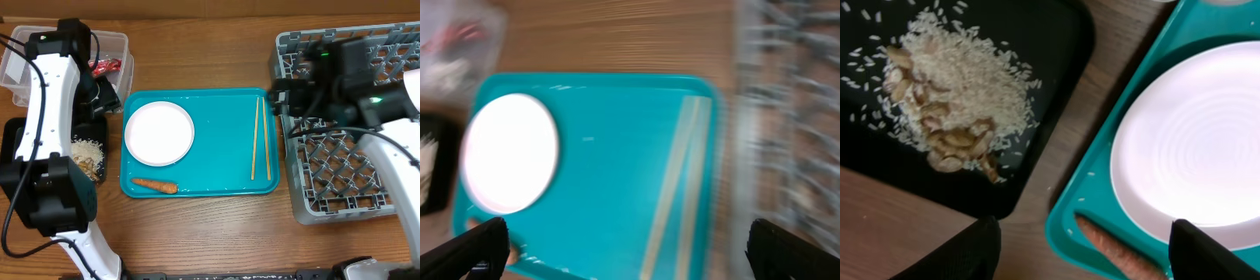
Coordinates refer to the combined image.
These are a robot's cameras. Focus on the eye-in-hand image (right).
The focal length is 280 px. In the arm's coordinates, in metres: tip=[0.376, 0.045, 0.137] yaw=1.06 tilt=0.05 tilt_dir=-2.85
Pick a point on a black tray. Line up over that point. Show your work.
Black tray: pixel (1042, 24)
Spot straight below the gripper: (1091, 98)
Error right in the image ~ -0.035 m
Error up in the image ~ 0.055 m
Image right, in the arm's axes = (cos(yaw), sin(yaw)) = (cos(1.06), sin(1.06)) = (0.489, 0.872)
Image up, in the arm's axes = (-sin(yaw), cos(yaw)) = (-0.872, 0.489)
Move = error right * image right + error up * image up = -0.035 * (0.489, 0.872) + 0.055 * (-0.872, 0.489) = (-0.065, -0.004) m
New position = tip + move = (0.376, 0.045) + (-0.065, -0.004) = (0.311, 0.041) m
Length of the move = sqrt((-0.065)**2 + (-0.004)**2) = 0.065 m
Lined up before the move (within 0.02 m)? 0.065 >= 0.02, so no
